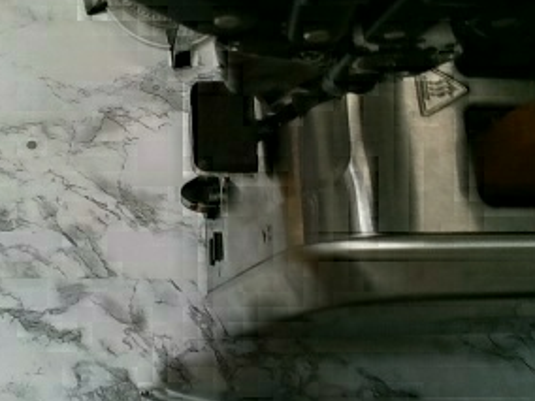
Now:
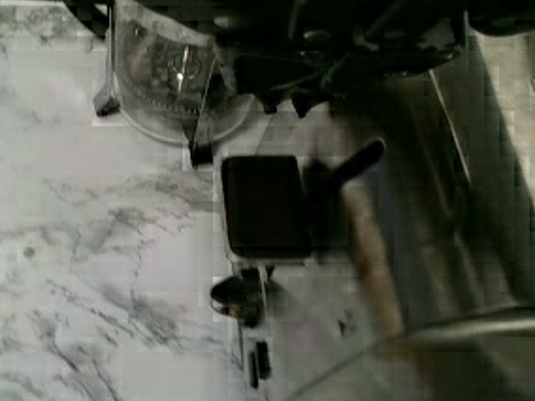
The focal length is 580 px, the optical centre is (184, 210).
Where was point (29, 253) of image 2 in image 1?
[32, 145]
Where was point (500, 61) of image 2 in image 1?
hidden
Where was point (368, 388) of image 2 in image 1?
[280, 278]
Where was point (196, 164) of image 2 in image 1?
[177, 67]
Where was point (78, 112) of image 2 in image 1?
[69, 9]
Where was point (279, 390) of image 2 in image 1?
[228, 269]
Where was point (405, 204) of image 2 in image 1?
[317, 152]
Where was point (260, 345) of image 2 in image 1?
[217, 234]
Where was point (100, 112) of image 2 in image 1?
[90, 10]
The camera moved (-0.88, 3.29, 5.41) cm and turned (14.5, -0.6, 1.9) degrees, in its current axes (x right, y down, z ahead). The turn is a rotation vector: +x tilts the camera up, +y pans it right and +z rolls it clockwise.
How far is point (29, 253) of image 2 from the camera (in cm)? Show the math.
Match in image 1: (32, 145)
Lens distortion: small
With the camera's turn undone = (32, 145) rotated by (-14.5, 0.6, -1.9) degrees = (38, 298)
Parallax in y = 298 − 253 = 45 px
Pixels from centre = 298 − 210 = 88 px
Depth = (focal length × move down − pixels from centre × move ahead) ÷ parallax = (580 × 3.29 − 88 × 5.41) ÷ 45 = (1908.2 − 476.08) ÷ 45 = 1432.12 ÷ 45 = 31.8 cm
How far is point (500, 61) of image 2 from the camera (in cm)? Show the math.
Match in image 1: hidden, so can't triangulate
Estimated depth ≈ 16.0 cm
